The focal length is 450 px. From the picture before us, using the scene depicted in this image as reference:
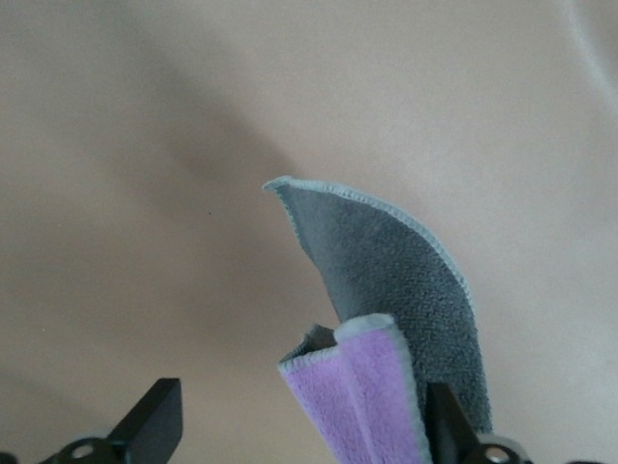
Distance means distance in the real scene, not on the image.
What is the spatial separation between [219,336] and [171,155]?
217 mm

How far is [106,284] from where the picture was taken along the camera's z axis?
484 mm

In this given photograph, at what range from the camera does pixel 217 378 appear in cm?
55.0

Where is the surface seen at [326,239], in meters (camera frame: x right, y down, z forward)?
(0.008, 0.003, 0.193)

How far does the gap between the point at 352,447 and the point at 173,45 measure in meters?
0.358

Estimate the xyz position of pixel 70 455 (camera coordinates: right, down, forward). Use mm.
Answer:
(-56, 52, 106)

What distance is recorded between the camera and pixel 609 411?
2.162ft

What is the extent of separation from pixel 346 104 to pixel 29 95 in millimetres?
281

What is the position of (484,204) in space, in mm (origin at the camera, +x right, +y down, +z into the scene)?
(197, -30, 490)

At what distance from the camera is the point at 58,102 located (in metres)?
0.406

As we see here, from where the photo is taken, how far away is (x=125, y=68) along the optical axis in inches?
15.75

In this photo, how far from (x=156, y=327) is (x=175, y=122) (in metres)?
0.232

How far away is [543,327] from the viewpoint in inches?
22.58

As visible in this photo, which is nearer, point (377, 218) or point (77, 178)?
point (377, 218)

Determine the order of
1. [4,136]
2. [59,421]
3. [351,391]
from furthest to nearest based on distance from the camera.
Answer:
[59,421], [4,136], [351,391]

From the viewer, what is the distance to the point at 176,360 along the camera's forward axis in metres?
0.533

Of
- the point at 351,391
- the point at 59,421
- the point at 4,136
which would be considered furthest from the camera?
the point at 59,421

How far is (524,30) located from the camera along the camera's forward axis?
41.7 centimetres

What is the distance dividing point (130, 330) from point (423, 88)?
408mm

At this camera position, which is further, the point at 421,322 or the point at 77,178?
the point at 77,178

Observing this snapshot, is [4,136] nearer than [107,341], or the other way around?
[4,136]

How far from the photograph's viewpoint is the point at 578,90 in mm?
445

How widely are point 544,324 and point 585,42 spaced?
1.133 ft
